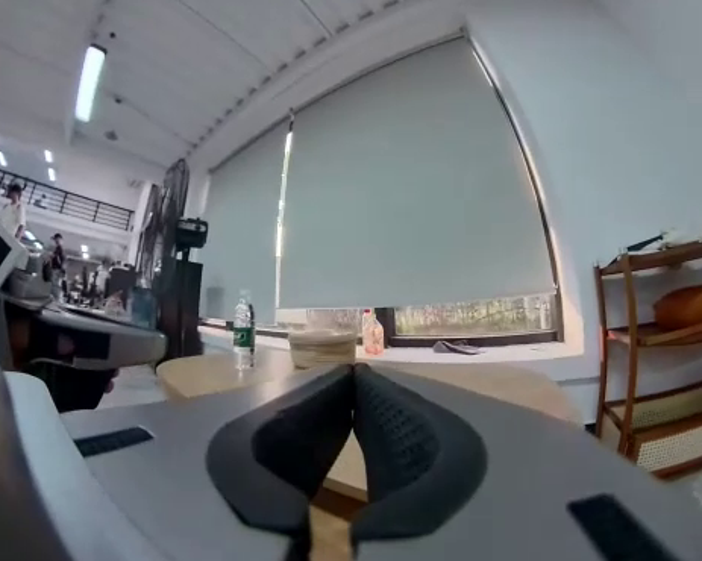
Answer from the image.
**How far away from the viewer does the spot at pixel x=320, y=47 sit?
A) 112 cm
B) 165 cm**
B

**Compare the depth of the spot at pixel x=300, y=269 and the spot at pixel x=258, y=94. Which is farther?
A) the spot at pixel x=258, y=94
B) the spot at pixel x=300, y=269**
A

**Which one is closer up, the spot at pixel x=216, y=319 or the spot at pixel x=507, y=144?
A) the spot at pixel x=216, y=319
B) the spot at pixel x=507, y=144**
B

